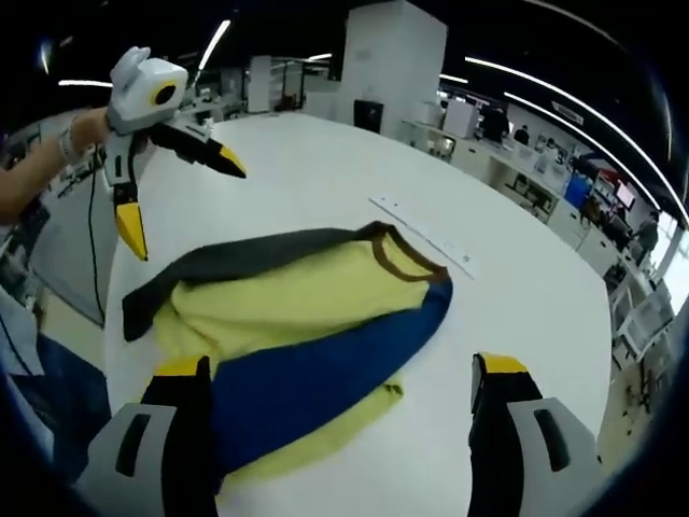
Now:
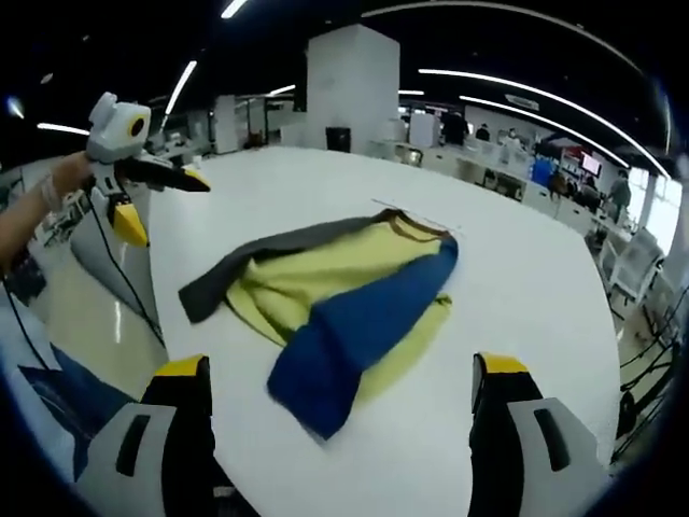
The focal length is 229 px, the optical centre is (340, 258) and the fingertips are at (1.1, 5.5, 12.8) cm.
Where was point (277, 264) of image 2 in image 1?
[206, 293]
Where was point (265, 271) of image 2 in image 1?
[188, 303]
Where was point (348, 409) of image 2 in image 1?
[217, 488]
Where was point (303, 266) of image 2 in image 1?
[232, 302]
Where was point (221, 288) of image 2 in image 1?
[152, 308]
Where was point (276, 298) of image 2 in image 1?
[193, 340]
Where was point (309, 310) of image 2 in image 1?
[217, 366]
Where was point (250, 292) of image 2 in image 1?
[176, 322]
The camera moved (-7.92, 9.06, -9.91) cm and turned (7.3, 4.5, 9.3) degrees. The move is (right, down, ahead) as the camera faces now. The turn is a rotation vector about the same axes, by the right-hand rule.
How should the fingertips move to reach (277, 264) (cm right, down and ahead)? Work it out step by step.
Match in image 1: (206, 293)
Lens distortion: too large to triangulate
Depth by eye ≈ 31.1 cm
Right of the camera ≈ -8.8 cm
Down from the camera ≈ 0.8 cm
From the fingertips = (right, down, depth) - fingertips = (-8.8, 0.8, 31.1) - (1.1, 5.5, 12.8) = (-9.9, -4.7, 18.3) cm
Is that point where the fingertips would close? no
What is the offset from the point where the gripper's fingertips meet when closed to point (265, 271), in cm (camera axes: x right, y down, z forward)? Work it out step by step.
Match in image 1: (188, 303)
Lens distortion: too large to triangulate
Depth by eye ≈ 29.4 cm
Right of the camera ≈ -10.1 cm
Down from the camera ≈ 1.8 cm
From the fingertips = (right, down, depth) - fingertips = (-10.1, 1.8, 29.4) - (1.1, 5.5, 12.8) = (-11.2, -3.7, 16.6) cm
Is that point where the fingertips would close? no
